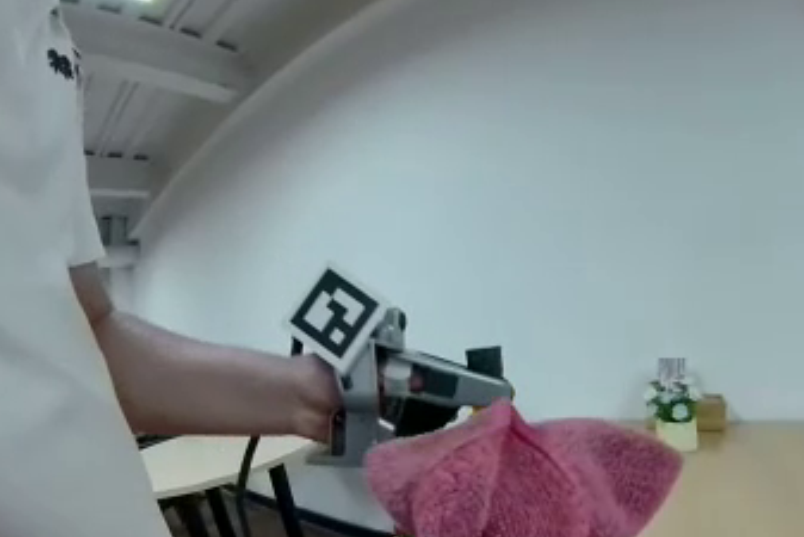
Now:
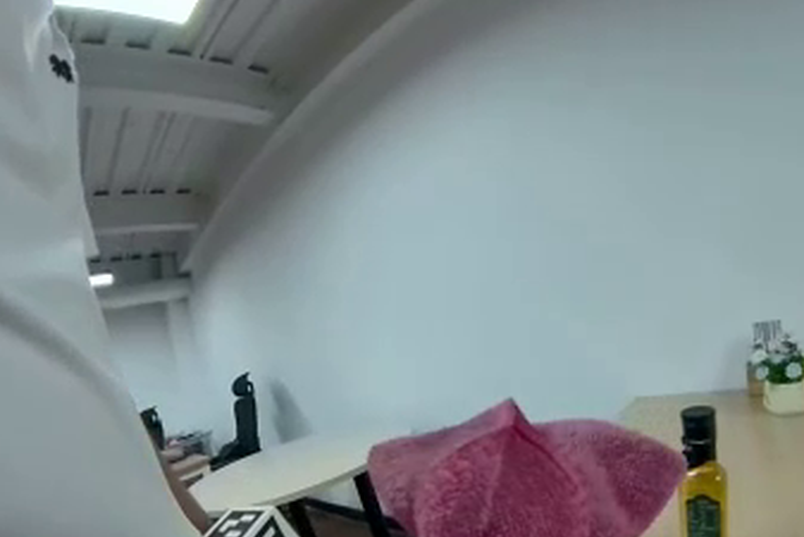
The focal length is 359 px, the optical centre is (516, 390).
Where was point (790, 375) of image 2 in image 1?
[677, 416]
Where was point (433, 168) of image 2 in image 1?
[376, 169]
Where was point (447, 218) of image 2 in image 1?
[383, 221]
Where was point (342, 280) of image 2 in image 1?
[280, 269]
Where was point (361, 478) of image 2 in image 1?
[278, 468]
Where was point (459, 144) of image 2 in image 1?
[403, 149]
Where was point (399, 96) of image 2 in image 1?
[355, 93]
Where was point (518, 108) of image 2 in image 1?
[463, 121]
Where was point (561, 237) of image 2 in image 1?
[487, 254]
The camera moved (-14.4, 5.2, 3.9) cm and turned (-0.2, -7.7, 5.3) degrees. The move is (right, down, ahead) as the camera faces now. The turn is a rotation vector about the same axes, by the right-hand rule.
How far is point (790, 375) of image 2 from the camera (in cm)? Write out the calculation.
Same point in image 1: (677, 416)
Lens distortion: too large to triangulate
Depth ~ 71.7 cm
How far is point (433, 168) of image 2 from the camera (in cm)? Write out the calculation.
Same point in image 1: (376, 169)
Lens distortion: too large to triangulate
Depth ~ 138.9 cm
